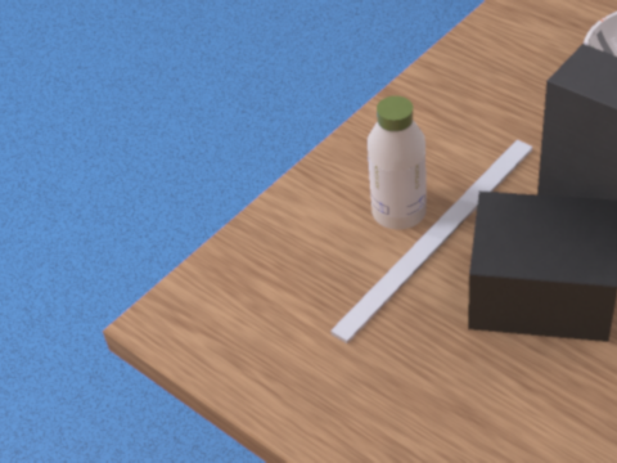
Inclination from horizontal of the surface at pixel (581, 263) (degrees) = 0 deg
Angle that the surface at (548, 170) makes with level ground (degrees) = 90 deg
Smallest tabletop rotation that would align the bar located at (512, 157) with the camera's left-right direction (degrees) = 50 deg
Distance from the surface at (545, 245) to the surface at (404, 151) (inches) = 5.6in
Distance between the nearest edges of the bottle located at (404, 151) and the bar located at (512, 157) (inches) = 0.6in
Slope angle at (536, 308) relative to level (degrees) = 90 deg
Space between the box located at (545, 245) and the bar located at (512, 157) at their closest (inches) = 1.0in
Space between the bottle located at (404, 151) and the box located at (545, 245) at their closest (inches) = 2.3in
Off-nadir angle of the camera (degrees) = 43 deg
